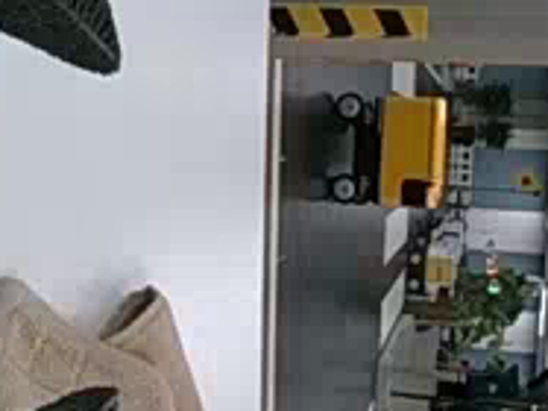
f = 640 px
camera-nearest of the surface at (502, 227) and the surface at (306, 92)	The surface at (306, 92).
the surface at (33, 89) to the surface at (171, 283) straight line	19.1 centimetres.
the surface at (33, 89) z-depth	33.6 centimetres.
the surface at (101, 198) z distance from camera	39.4 centimetres.
